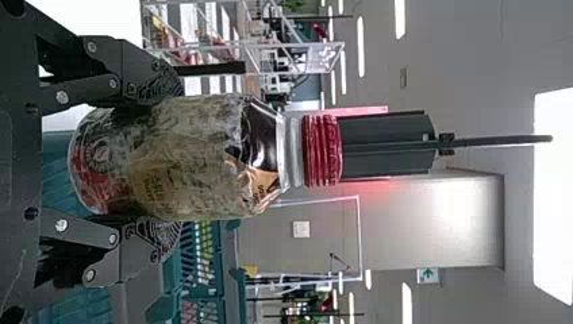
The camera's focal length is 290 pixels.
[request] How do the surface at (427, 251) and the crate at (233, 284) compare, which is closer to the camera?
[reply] crate at (233, 284)
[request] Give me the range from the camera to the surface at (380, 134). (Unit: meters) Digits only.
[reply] 1.514
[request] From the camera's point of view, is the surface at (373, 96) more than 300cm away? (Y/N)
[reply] Y
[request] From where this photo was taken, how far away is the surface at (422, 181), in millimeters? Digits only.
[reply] 2250
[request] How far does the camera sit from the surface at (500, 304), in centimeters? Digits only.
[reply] 227.0
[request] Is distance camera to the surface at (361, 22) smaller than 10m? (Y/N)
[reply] Y
